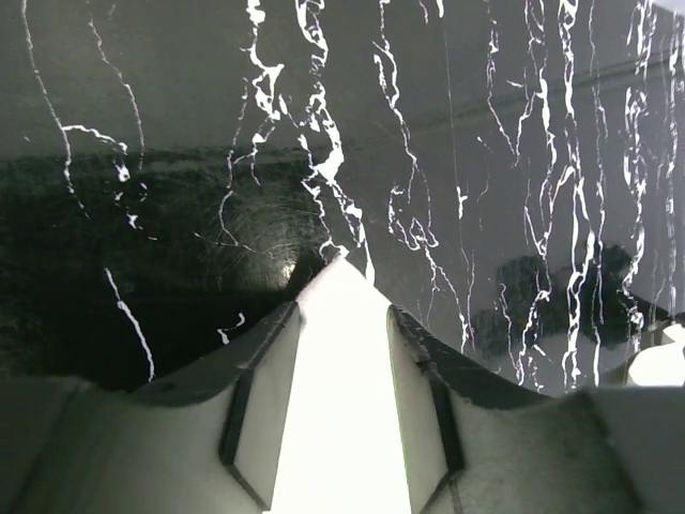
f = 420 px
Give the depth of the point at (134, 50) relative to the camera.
Roughly 4.5 in.
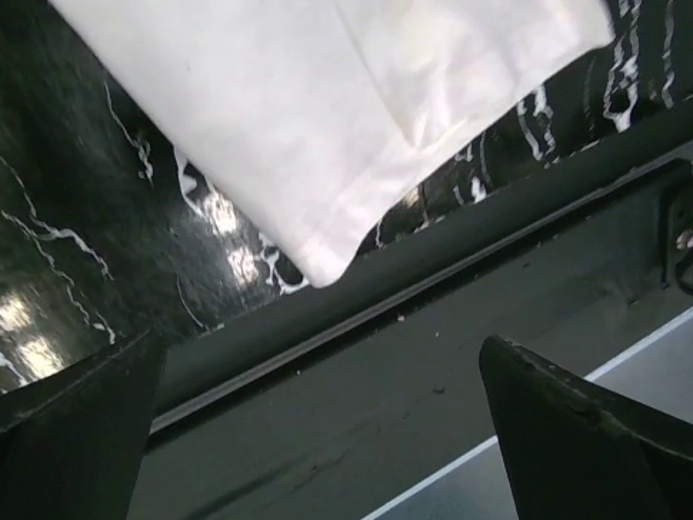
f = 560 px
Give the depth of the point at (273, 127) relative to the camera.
Roughly 9.0 in.
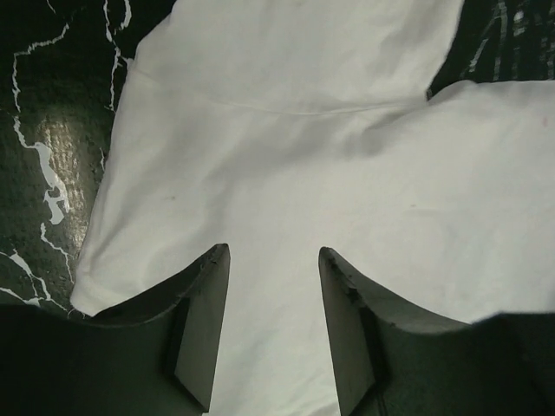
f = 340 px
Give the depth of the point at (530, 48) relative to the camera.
Roughly 12.0 in.
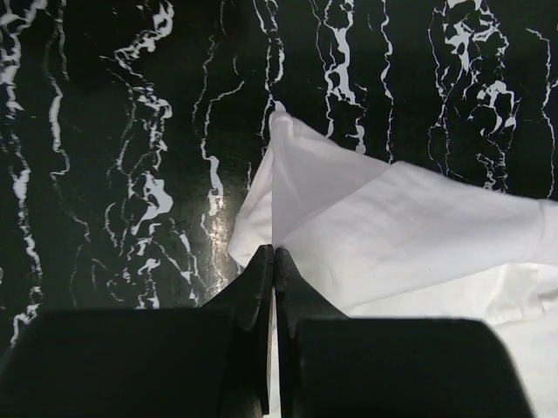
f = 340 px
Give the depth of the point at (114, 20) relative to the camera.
Roughly 11.2 in.
